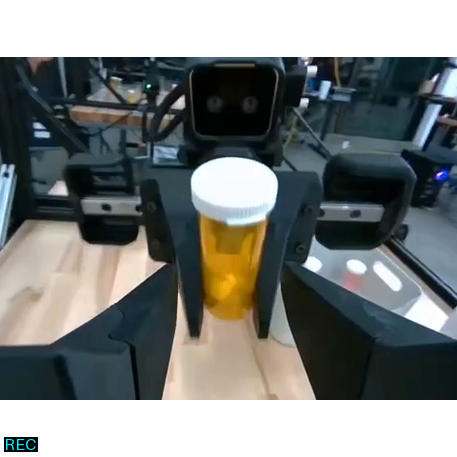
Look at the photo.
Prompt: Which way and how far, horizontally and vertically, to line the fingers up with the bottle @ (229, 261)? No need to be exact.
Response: 0 centimetres to the left, then 1 centimetre up

